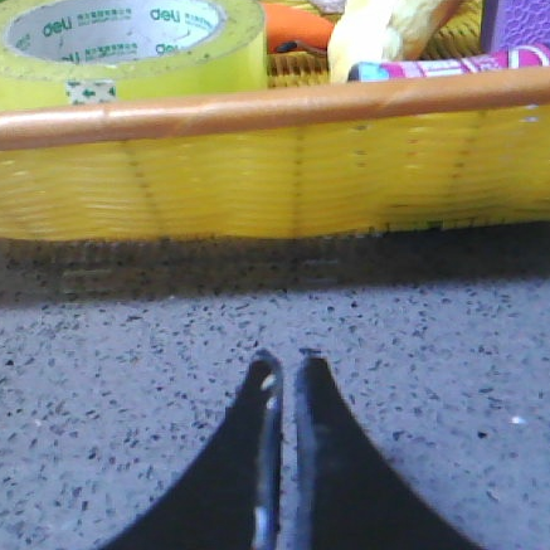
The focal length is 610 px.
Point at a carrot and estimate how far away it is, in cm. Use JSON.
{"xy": [297, 28], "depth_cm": 30.3}
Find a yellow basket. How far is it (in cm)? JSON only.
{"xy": [277, 171], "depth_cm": 16.2}
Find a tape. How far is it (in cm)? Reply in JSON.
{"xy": [110, 44], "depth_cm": 26.8}
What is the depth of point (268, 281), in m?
0.20
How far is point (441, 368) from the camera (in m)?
0.17
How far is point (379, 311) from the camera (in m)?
0.18
